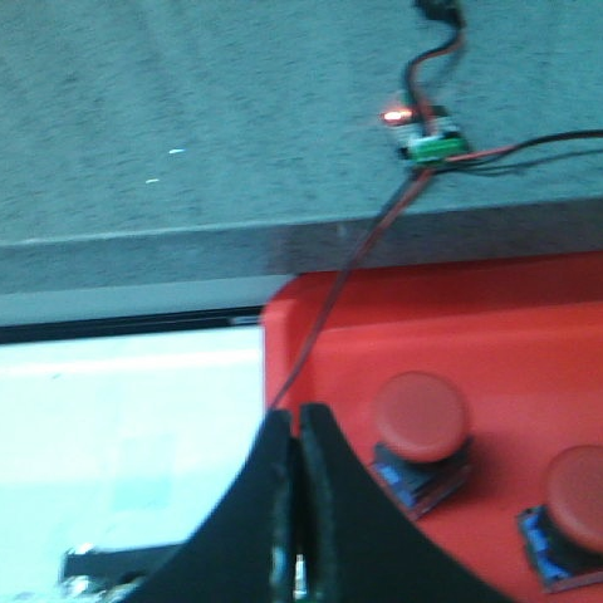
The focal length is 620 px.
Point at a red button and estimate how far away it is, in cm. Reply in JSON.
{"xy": [420, 411], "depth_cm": 24.5}
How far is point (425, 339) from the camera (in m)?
0.351
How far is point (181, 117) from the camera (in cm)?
35.9
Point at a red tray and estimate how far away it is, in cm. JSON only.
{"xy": [568, 351], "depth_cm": 33.5}
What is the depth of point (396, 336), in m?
0.354
